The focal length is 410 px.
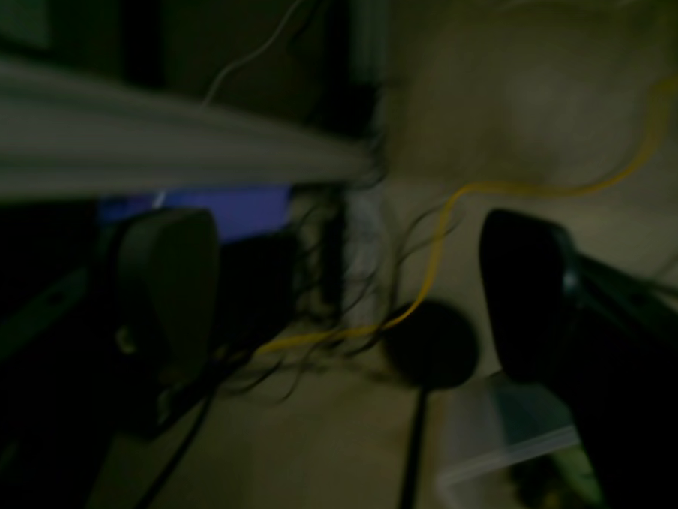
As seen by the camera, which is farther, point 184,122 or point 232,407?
point 232,407

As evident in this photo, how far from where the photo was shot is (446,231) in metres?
0.772

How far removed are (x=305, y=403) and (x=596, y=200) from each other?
28.60 inches

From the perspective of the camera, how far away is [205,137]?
262mm

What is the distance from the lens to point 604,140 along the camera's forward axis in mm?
659

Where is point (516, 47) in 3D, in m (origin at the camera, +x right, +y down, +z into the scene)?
(0.287, -0.334, 0.663)

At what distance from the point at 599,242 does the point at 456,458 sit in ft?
1.446

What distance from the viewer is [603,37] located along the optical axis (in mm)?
628

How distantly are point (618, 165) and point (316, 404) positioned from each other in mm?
763

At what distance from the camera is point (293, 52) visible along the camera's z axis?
0.719 m

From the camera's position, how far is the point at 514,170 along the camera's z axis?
70.7 centimetres

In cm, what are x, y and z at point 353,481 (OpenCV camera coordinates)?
(3.5, 54.1, 97.1)

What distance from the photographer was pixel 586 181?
0.679m

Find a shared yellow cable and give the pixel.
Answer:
(436, 243)

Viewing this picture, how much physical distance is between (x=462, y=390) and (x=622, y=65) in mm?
640

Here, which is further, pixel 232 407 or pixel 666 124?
pixel 232 407

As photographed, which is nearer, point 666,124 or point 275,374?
point 666,124

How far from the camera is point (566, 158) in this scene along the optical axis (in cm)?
68.1
